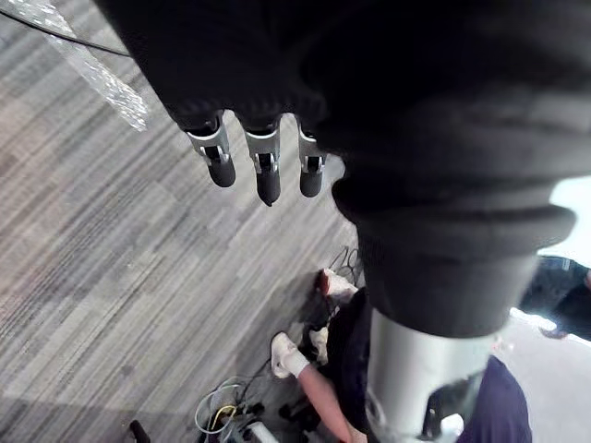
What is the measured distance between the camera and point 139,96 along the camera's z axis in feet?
2.01

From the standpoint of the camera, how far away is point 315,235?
4.223 feet

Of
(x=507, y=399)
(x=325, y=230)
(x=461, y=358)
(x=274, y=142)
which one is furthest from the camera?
(x=325, y=230)

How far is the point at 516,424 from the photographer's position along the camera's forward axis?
73.1 centimetres

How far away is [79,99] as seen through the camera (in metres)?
0.54

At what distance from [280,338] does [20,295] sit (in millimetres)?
873

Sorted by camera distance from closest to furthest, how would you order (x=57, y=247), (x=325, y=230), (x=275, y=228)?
1. (x=57, y=247)
2. (x=275, y=228)
3. (x=325, y=230)

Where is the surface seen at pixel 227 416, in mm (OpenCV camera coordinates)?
(-328, 800, 1205)

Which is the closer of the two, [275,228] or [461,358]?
[461,358]

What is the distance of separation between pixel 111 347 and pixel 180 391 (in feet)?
1.17

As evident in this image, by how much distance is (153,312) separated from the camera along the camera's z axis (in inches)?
31.74

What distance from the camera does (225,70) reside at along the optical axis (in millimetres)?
64

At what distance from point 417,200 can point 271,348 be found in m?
1.38

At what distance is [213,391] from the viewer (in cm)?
111.2

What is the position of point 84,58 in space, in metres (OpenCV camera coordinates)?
(-0.419, -0.330, 0.529)

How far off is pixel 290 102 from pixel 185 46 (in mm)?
25

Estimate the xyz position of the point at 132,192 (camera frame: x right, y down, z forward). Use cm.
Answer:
(-40.7, -9.1, 66.4)

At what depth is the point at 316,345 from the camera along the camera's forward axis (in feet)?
4.23

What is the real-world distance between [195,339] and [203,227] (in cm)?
40.4

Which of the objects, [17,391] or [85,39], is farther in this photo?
[17,391]

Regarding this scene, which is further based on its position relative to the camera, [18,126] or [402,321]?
[18,126]

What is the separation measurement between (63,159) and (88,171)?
4.6 cm

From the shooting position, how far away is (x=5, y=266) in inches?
21.18
